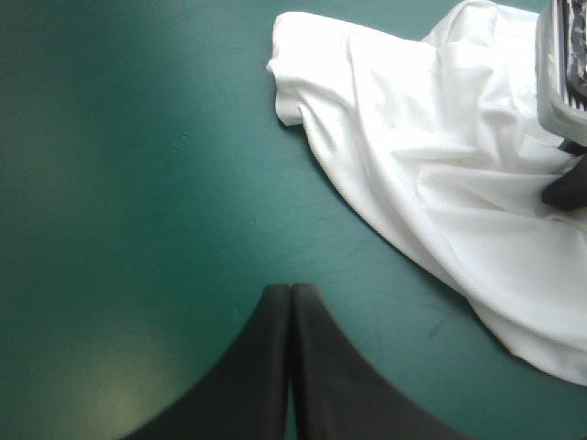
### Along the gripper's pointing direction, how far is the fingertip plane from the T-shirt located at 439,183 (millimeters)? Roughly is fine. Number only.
224

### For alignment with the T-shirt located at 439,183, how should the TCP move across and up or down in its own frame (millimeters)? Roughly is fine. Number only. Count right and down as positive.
+114, +40

